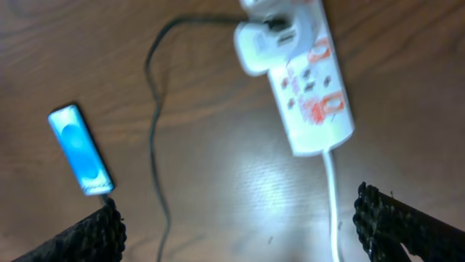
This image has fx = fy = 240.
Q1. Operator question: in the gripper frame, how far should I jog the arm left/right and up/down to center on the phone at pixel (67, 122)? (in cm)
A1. 27.4 cm left / 8.0 cm down

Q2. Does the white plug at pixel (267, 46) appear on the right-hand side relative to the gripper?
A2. yes

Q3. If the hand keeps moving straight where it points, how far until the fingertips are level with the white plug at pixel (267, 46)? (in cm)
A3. approximately 14.7 cm

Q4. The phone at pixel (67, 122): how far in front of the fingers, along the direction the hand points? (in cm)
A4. approximately 28.6 cm

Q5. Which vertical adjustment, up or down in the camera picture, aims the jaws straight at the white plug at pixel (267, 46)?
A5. up

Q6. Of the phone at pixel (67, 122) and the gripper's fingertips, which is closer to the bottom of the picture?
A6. the gripper's fingertips

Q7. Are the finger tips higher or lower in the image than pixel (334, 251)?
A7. higher

